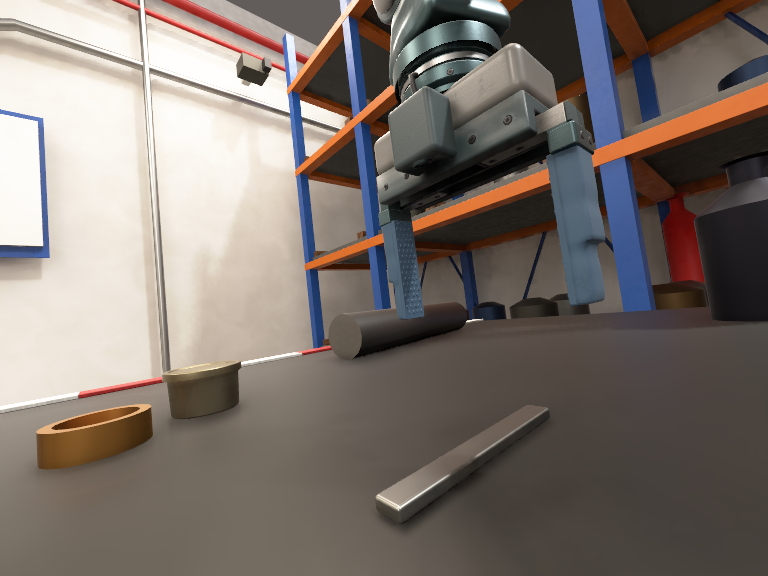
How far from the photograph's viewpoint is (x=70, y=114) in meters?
2.676

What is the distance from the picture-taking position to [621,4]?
178.5 centimetres

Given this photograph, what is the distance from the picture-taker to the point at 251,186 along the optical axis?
3586mm

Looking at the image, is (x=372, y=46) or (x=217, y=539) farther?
(x=372, y=46)

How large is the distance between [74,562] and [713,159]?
8.244ft

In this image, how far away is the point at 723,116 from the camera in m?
1.108

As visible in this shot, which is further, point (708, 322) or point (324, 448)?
point (708, 322)

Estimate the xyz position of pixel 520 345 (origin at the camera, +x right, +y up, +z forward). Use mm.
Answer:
(260, -110, 625)

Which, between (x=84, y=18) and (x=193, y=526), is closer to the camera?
(x=193, y=526)

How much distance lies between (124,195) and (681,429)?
3.698m

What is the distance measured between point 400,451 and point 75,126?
12.535 ft

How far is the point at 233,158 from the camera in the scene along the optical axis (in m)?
3.497

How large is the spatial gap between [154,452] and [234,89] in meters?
4.308

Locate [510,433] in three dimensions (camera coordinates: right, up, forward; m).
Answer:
(0.082, -0.094, 0.212)

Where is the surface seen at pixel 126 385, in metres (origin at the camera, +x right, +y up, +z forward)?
(-0.511, -0.193, 0.650)

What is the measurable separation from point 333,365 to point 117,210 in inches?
124.49

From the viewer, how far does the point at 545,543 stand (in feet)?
0.411

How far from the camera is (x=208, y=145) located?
3348 millimetres

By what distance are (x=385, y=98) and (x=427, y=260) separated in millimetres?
1771

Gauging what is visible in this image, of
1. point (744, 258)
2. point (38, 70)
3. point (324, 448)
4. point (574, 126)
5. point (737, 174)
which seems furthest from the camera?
point (38, 70)

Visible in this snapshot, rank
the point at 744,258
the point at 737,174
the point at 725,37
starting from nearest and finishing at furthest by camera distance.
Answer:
the point at 744,258
the point at 737,174
the point at 725,37

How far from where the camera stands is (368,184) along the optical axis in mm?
2558

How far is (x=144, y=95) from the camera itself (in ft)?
9.610
